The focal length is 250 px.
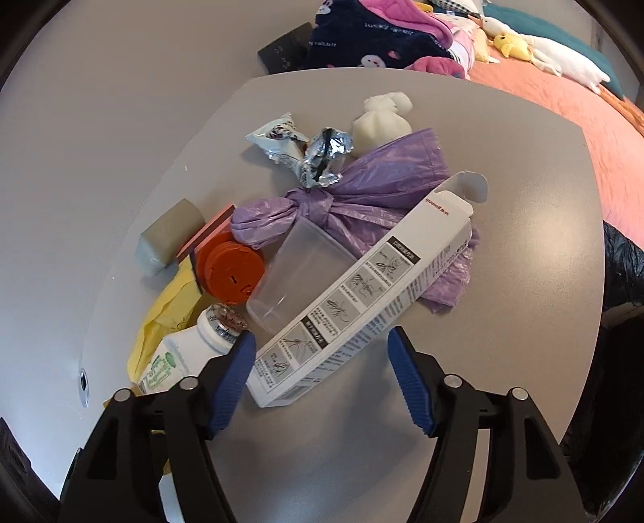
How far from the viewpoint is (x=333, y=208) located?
0.474ft

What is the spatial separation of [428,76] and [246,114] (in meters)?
0.23

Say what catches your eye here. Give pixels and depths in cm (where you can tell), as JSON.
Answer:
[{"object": "table", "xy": [523, 322], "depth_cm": 10.3}, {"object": "coral-covered bed", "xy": [572, 117]}]

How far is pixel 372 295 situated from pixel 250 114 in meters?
0.28

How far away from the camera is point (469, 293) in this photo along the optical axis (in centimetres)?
12.0

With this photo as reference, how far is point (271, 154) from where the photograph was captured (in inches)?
7.45

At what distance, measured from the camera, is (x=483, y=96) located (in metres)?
0.16

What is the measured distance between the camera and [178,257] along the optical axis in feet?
0.56

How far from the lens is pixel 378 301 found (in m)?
0.10

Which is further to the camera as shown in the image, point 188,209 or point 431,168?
point 188,209

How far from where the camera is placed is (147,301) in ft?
0.66

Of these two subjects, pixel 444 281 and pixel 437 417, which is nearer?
pixel 437 417

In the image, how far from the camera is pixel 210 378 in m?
0.07

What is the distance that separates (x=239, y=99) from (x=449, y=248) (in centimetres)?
36.3

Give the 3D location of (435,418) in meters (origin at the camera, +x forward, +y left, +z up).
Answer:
(0.061, -0.035, -0.046)

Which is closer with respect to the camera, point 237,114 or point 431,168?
point 431,168

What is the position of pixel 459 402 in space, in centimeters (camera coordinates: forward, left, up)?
(6.1, -4.2, -4.1)

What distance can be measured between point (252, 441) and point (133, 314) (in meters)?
0.19
